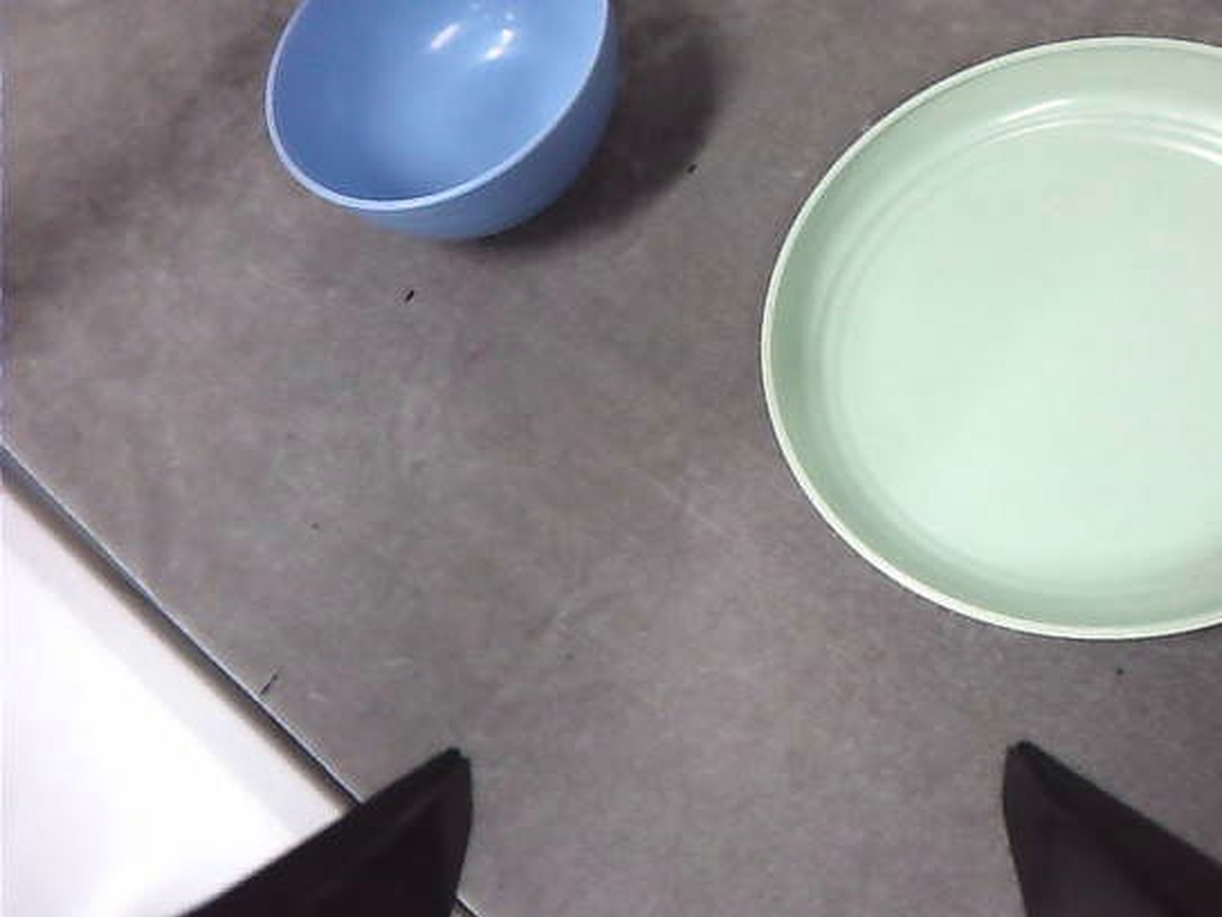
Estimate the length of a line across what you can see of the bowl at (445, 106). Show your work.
Real span ≈ 12.4 cm
Opposite edges: (266, 120), (607, 120)
Span in pixels = 607 - 266 = 341 px
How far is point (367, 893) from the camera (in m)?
0.094
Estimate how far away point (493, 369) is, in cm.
38.3
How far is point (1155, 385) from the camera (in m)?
0.319
